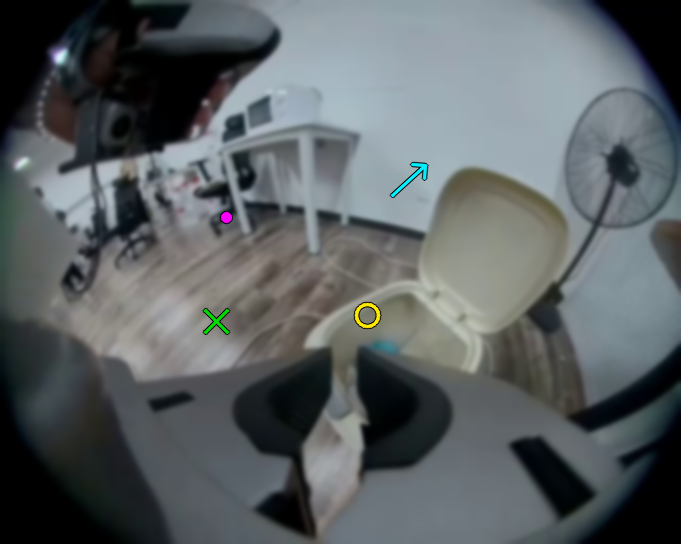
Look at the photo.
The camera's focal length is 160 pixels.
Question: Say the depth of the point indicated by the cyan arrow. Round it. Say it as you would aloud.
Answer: thirty-eight inches

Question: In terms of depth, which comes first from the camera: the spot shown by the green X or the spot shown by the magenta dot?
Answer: the spot shown by the green X

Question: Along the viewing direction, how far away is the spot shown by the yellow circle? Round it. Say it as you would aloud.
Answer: thirteen inches

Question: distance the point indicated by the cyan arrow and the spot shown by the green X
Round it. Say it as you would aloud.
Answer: sixty-four inches

